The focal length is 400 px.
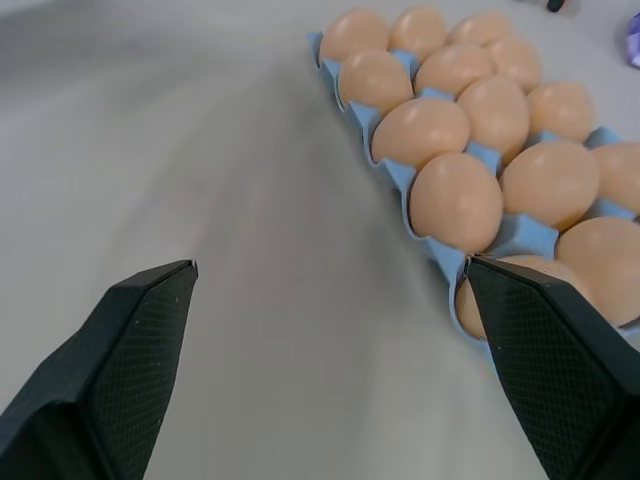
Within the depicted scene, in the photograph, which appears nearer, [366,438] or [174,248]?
[366,438]

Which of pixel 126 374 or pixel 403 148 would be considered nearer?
pixel 126 374

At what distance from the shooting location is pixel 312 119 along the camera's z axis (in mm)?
264

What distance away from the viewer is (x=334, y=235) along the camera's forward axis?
20.6cm

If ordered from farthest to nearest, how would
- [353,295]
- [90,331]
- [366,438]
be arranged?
[353,295], [366,438], [90,331]

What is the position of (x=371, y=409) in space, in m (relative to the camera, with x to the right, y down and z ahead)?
(0.022, 0.067, 0.155)

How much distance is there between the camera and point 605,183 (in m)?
0.20

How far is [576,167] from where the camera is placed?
185 millimetres

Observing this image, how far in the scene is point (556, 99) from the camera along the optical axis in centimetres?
22.1

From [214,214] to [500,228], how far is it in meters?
0.14

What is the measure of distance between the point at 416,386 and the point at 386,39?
0.22 m

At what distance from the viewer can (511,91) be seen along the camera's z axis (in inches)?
8.39

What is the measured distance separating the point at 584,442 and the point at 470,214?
0.12 metres

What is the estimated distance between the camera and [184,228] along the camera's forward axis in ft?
0.65

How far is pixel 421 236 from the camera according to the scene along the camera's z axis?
18.8cm

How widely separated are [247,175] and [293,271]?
0.226 ft

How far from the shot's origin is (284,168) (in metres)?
0.23

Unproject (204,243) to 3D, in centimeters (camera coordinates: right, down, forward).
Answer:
(-5.4, 0.2, 19.4)

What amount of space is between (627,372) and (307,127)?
0.23 m

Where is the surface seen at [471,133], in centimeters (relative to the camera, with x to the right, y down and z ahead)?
(8.4, -5.7, 21.1)

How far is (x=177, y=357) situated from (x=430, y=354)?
0.12m

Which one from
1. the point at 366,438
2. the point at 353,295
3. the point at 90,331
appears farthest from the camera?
the point at 353,295

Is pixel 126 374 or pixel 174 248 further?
pixel 174 248
